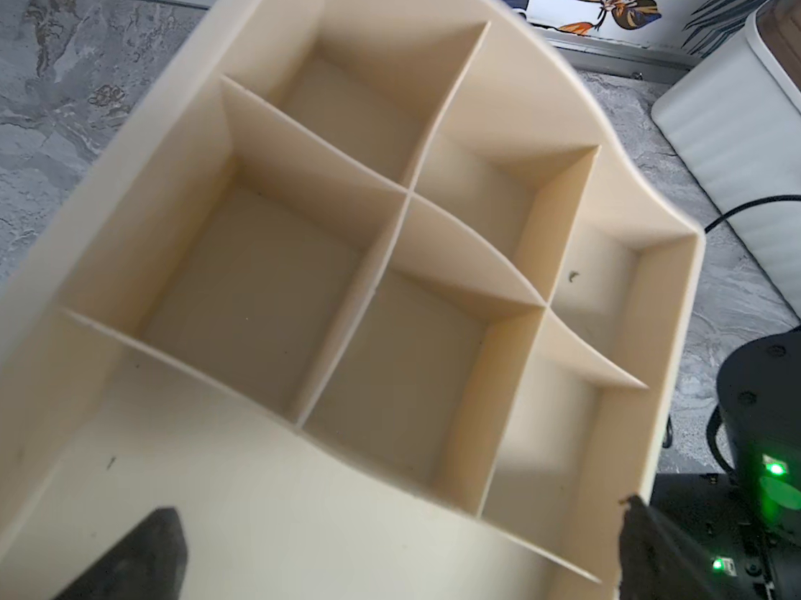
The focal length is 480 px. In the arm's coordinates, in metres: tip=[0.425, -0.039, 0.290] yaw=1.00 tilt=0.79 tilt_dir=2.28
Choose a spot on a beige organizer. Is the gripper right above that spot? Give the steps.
Beige organizer: pixel (323, 564)
Going straight down, the gripper lands at: (359, 497)
Error right in the picture ~ -0.010 m
Error up in the picture ~ -0.016 m
Picture right, in the arm's axes = (cos(yaw), sin(yaw)) = (cos(1.00), sin(1.00)) = (0.540, 0.841)
Picture up, in the arm's axes = (-sin(yaw), cos(yaw)) = (-0.841, 0.540)
Move = error right * picture right + error up * picture up = -0.010 * (0.540, 0.841) + (-0.016) * (-0.841, 0.540) = (0.008, -0.017) m
New position = tip + move = (0.425, -0.039) + (0.008, -0.017) = (0.433, -0.056) m
Length of the move = sqrt(0.008**2 + (-0.017)**2) = 0.019 m
Lined up (within 0.02 m)? 0.019 < 0.02, so yes
